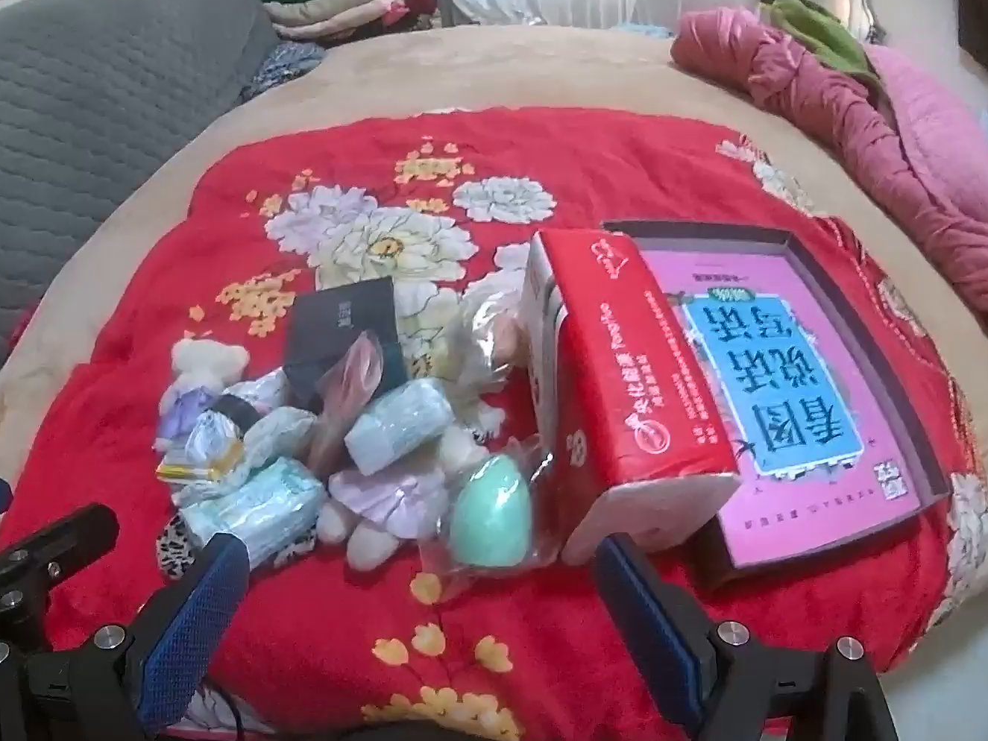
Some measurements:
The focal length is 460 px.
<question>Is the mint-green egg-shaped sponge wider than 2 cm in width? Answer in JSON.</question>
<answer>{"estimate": true}</answer>
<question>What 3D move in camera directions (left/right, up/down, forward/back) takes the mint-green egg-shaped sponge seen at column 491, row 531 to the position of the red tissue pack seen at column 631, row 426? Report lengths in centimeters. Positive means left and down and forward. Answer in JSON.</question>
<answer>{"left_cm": -5.6, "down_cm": -4.9, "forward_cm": -2.9}</answer>
